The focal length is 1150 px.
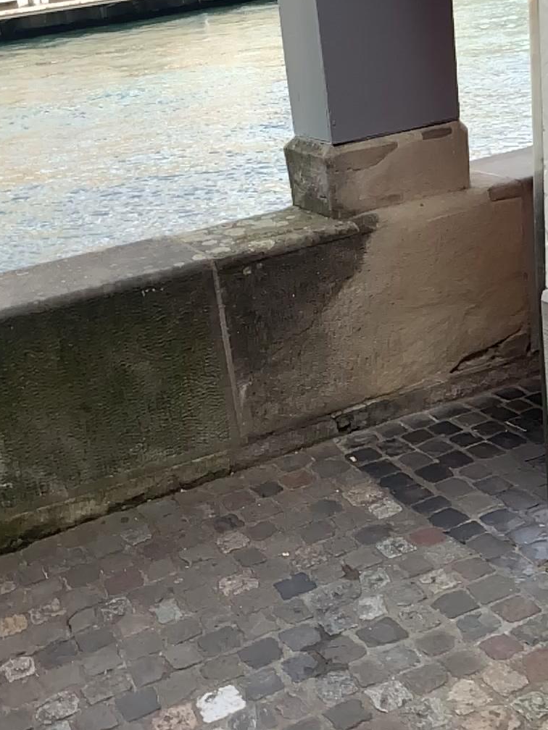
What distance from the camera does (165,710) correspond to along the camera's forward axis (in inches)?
99.7

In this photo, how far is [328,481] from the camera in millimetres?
3423

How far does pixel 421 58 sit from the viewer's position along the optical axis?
357 centimetres

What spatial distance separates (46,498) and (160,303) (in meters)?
0.66

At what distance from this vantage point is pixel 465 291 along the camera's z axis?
378 centimetres

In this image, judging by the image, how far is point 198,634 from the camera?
280 cm

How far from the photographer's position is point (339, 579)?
115 inches

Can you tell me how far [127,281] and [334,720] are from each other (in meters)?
1.47

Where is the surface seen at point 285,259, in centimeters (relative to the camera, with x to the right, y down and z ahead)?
(3, -32, 350)

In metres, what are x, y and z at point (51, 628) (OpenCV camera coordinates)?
(-0.56, 0.66, 2.92)

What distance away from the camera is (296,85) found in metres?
3.49

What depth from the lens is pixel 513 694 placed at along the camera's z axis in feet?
7.86

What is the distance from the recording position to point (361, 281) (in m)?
3.62

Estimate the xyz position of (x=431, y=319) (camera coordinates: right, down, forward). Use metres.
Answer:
(0.52, -0.15, 3.76)
